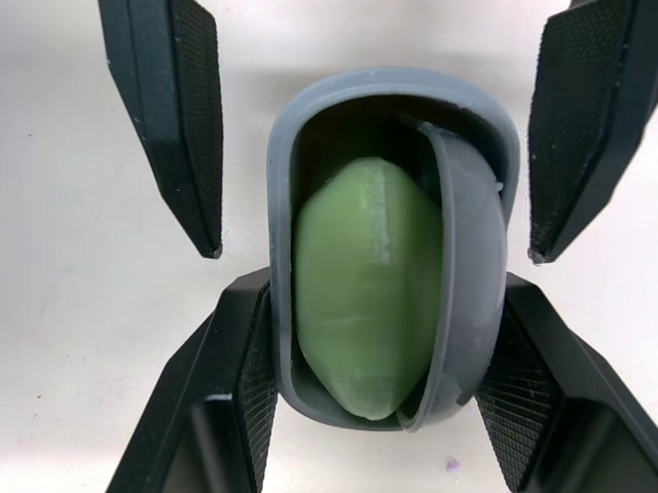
In three-dimensional space, how far apart are the surface at <315, 86> and the surface at <592, 31>? Report lengths in inches.
1.9 inches.
What's the length of the vector from the surface at <269, 291> to the surface at <334, 83>? Report lengths in inches.
1.5 inches.
Calculate the distance from the surface at <62, 279> to the surface at <483, 137>. Report lengths in inches.
6.4 inches.
Is it more than 5 inches from the camera to the surface at <592, 31>?
No.
So which is further, the surface at <269, 291> or the surface at <62, 279>?
The surface at <62, 279>.
Camera distance of the surface at <334, 83>? Report lengths in inches.
2.5 inches.
Distance of the surface at <483, 137> from the lens? Report lengths in inches.
2.8 inches.
